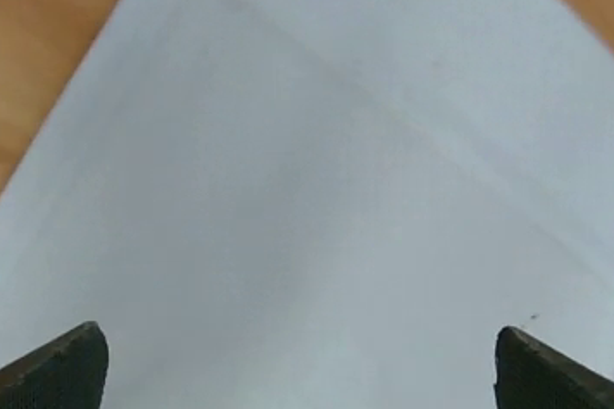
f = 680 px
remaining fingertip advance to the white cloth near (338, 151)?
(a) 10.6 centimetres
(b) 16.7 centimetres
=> (b) 16.7 centimetres
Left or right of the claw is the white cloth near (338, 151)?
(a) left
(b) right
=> (b) right
